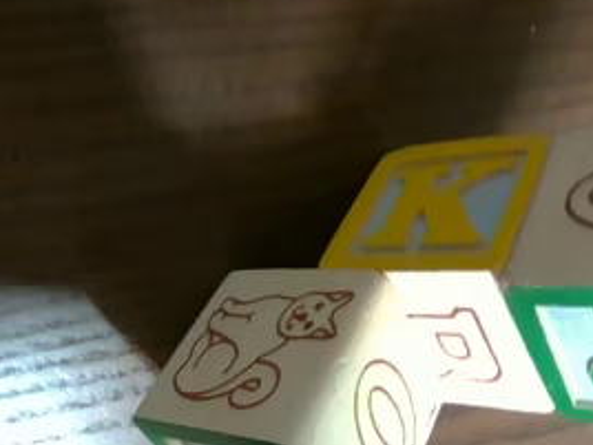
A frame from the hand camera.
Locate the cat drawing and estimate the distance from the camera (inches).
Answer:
<246, 339>, 4 inches
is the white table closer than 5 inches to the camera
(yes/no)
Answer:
not in frame
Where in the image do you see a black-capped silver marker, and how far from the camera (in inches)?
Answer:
not visible
